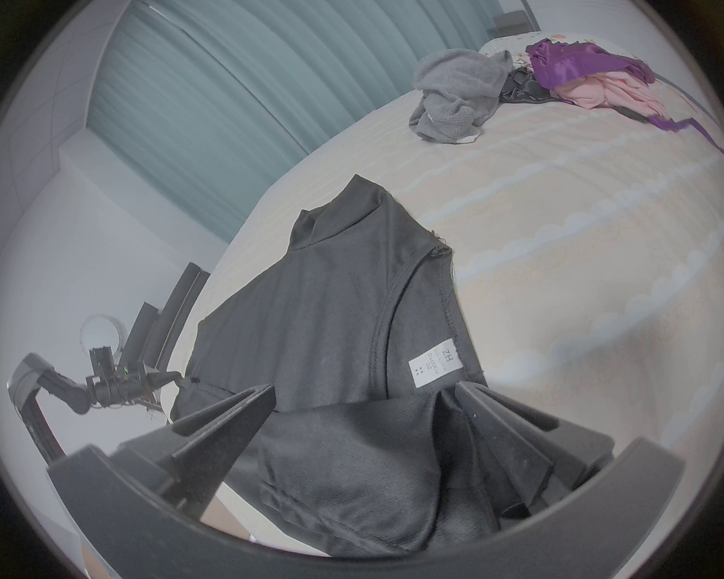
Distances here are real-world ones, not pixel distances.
Euclidean distance pixel (202, 357) to pixel (541, 338): 21.2 in
pixel (202, 357) distance to camera: 13.8 in
sensor-to-pixel (198, 182) distance: 58.0 in
estimated depth of pixel (510, 219): 5.3 in
Euclidean distance pixel (342, 243) to pixel (184, 314): 89.6 in
depth separation pixel (342, 243) to pixel (184, 314): 53.6 in
distance camera to pixel (277, 337): 8.7 in
